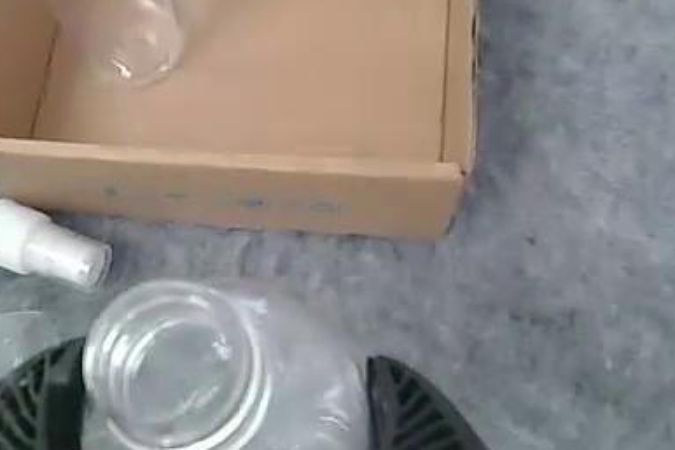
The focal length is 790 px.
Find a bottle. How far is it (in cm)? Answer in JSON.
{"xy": [224, 431], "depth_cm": 12.1}
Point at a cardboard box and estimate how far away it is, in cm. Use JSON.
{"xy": [319, 104], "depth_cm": 29.3}
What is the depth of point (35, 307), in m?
0.274
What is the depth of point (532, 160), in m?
0.261
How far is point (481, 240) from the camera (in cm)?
25.5
